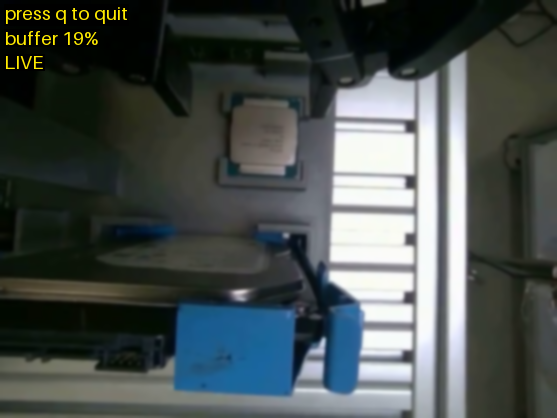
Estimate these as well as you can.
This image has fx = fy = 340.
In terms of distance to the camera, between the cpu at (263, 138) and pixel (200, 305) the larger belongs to the cpu at (263, 138).
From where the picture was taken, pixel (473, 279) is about 1.034 m away.
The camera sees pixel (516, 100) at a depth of 1.093 m.
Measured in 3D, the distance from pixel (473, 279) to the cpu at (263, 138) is 1.048 m.
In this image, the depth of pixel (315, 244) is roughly 0.229 m.
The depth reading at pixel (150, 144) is 0.229 m.
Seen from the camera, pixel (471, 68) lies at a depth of 1.094 m.
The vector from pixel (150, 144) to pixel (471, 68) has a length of 1.186 m.
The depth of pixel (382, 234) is 0.239 m.
